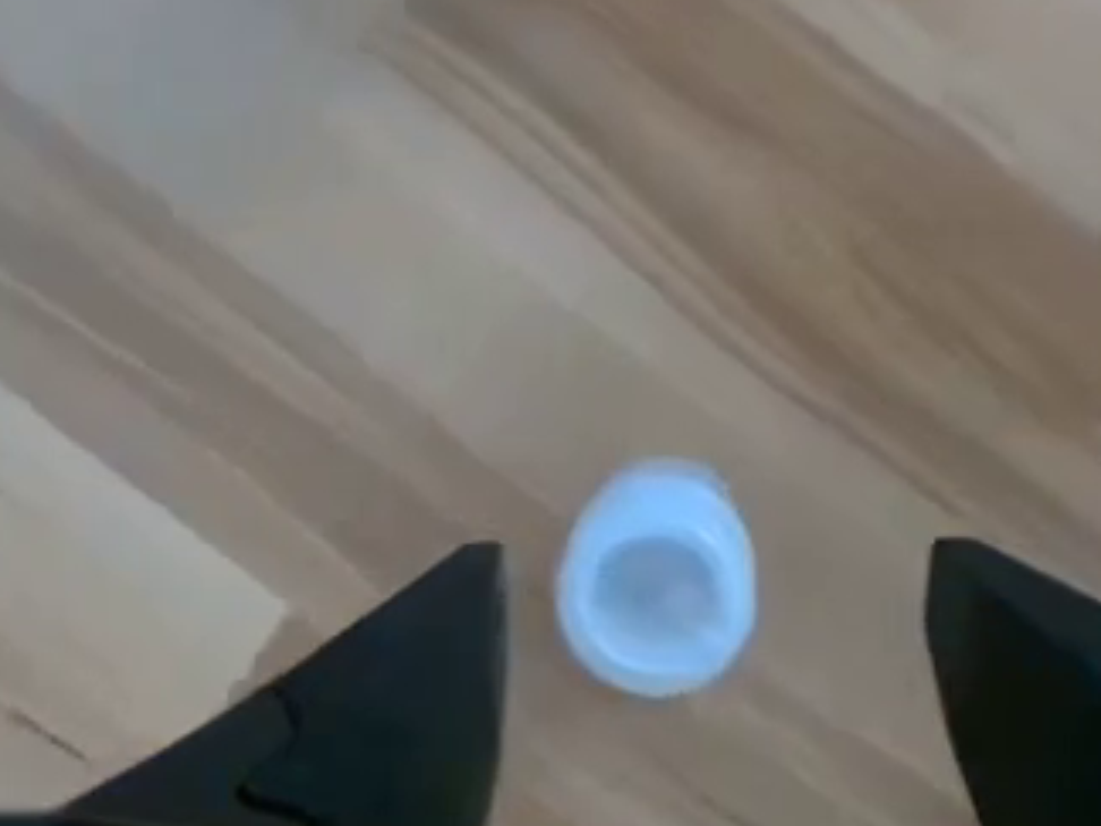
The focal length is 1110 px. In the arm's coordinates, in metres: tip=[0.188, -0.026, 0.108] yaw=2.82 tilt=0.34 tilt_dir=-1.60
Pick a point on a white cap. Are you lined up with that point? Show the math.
White cap: at (657, 596)
Going straight down, the gripper lands at: (742, 464)
Gap right in the image ≈ -0.018 m
Gap up in the image ≈ -0.027 m
Image right, in the arm's axes = (cos(yaw), sin(yaw)) = (cos(2.82), sin(2.82)) = (-0.949, 0.316)
Image up, in the arm's axes = (-sin(yaw), cos(yaw)) = (-0.316, -0.949)
Move = gap right × image right + gap up × image up = -0.018 × (-0.949, 0.316) + (-0.027) × (-0.316, -0.949) = (0.026, 0.020) m
Goal = tip + move = (0.188, -0.026) + (0.026, 0.020) = (0.214, -0.006) m
Length of the move = √(0.026² + 0.020²) = 0.033 m
Lined up (within 0.02 m)? 0.033 ≥ 0.02, so no
